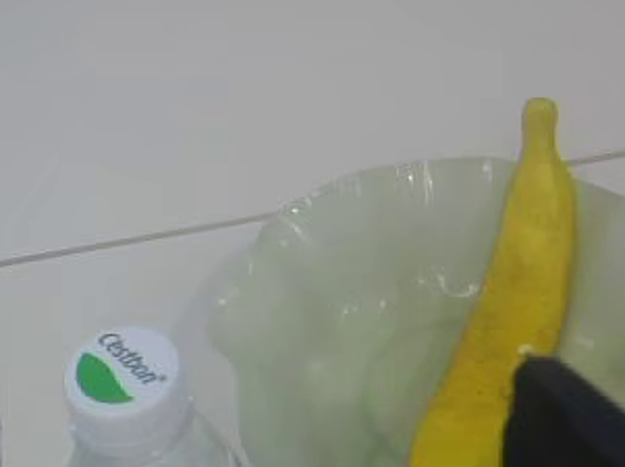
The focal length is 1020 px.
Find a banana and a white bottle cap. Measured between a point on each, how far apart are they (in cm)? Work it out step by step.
Banana: at (515, 320), depth ≈ 44.7 cm
White bottle cap: at (129, 403), depth ≈ 25.2 cm
Difference across the image ≈ 15.0 cm
Depth difference = 44.7 - 25.2 = 19.5 cm
Total distance = sqrt(difference across the image^2 + depth difference^2) = sqrt(15.0^2 + 19.5^2) = 24.6 cm
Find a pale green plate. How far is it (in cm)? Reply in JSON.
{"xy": [341, 312], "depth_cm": 49.1}
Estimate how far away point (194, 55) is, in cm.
71.9
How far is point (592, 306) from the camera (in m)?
0.471
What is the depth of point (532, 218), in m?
0.470
